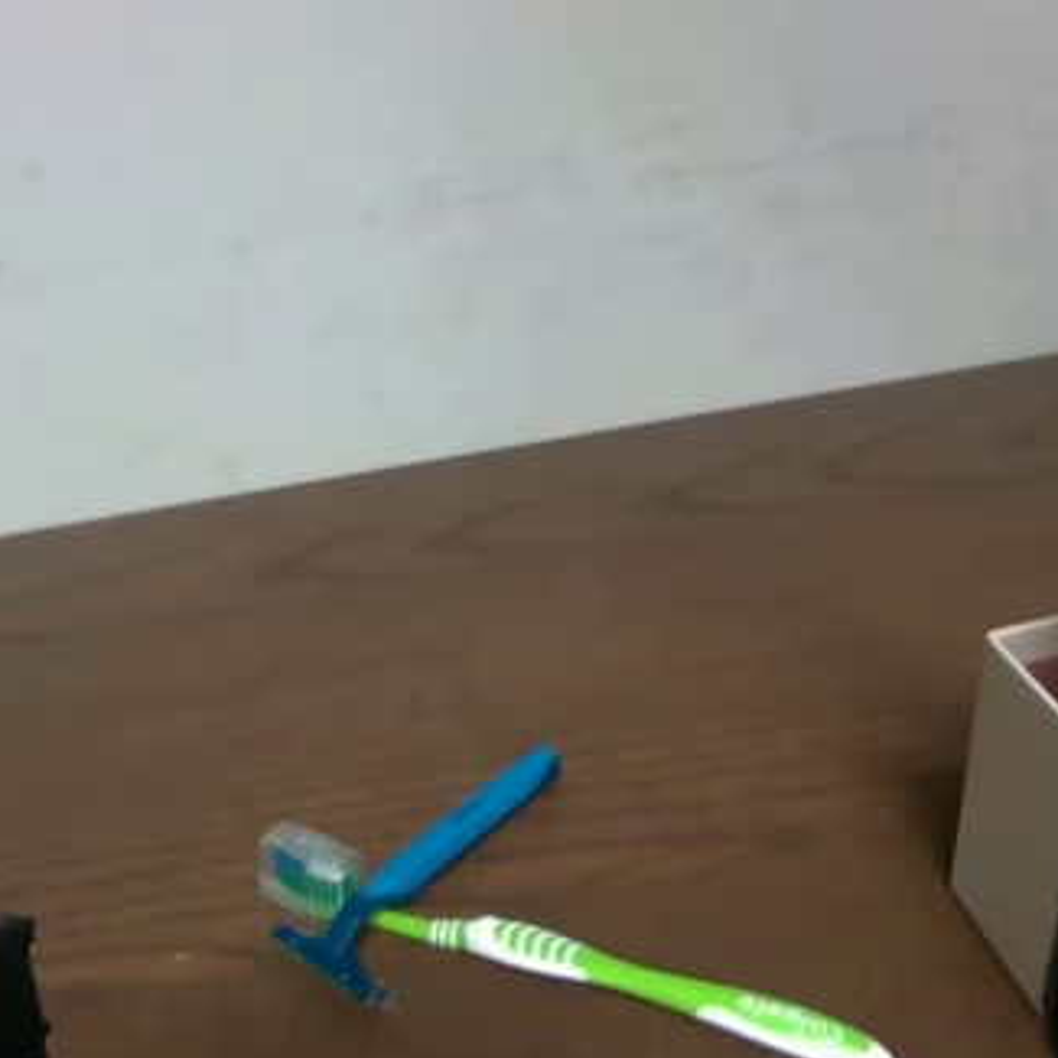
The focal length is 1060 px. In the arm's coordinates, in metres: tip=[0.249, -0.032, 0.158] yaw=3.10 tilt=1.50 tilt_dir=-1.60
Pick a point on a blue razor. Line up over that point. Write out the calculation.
Blue razor: at (447, 828)
Going straight down, the gripper lands: below the picture
Offset right in the picture ≈ -0.038 m
Offset up in the picture ≈ 0.191 m
Picture right, in the arm's axes = (cos(yaw), sin(yaw)) = (cos(3.10), sin(3.10)) = (-0.999, 0.042)
Picture up, in the arm's axes = (-sin(yaw), cos(yaw)) = (-0.042, -0.999)
Move = offset right × picture right + offset up × picture up = -0.038 × (-0.999, 0.042) + 0.191 × (-0.042, -0.999) = (0.030, -0.192) m
New position = tip + move = (0.249, -0.032) + (0.030, -0.192) = (0.279, -0.224) m
Length of the move = √(0.030² + (-0.192)²) = 0.194 m
Lined up to begin with (within 0.02 m)? 0.194 ≥ 0.02, so no
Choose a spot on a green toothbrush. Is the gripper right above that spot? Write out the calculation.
Green toothbrush: at (659, 988)
Going straight down, the gripper lands: below the picture
Offset right in the picture ≈ 0.024 m
Offset up in the picture ≈ 0.130 m
Picture right, in the arm's axes = (cos(yaw), sin(yaw)) = (cos(3.10), sin(3.10)) = (-0.999, 0.042)
Picture up, in the arm's axes = (-sin(yaw), cos(yaw)) = (-0.042, -0.999)
Move = offset right × picture right + offset up × picture up = 0.024 × (-0.999, 0.042) + 0.130 × (-0.042, -0.999) = (-0.029, -0.129) m
New position = tip + move = (0.249, -0.032) + (-0.029, -0.129) = (0.220, -0.161) m
Length of the move = √((-0.029)² + (-0.129)²) = 0.132 m
Lined up (within 0.02 m)? 0.132 ≥ 0.02, so no
